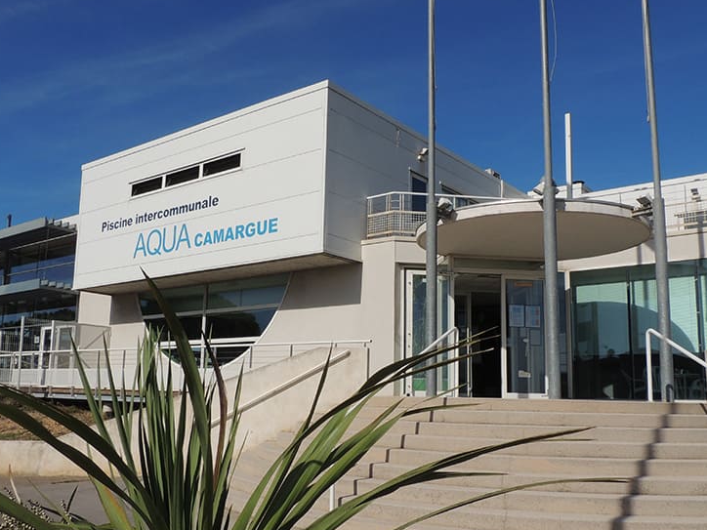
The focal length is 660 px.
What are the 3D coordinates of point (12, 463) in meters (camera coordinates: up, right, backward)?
(-4.34, -7.47, -14.14)

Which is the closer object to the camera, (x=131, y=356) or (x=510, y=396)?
(x=510, y=396)

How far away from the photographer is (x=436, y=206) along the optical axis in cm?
1251

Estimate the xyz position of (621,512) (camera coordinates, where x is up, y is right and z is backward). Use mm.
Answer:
(-2535, 2736, -6766)

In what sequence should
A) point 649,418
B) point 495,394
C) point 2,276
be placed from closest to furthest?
point 649,418 < point 495,394 < point 2,276

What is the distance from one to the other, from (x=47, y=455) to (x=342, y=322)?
7.19 meters

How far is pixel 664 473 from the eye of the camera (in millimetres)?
7494

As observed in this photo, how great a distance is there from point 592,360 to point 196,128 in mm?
12142

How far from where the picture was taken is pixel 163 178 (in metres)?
19.5

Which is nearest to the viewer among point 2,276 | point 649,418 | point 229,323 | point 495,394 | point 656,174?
point 649,418

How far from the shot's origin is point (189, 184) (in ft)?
60.8

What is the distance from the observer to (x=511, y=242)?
13735 millimetres

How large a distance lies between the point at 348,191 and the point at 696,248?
25.9ft

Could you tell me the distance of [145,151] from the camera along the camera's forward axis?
20176 millimetres

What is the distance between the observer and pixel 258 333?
1788 centimetres

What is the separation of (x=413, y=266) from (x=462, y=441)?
7.67m

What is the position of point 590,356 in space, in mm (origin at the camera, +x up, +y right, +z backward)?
(-2171, 5575, -15756)

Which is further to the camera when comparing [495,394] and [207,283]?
[207,283]

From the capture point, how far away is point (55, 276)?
28.3 metres

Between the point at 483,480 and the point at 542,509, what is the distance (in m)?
0.73

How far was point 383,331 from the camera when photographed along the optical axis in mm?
15498

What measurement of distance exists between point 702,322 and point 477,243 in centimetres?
529

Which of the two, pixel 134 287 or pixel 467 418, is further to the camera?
pixel 134 287
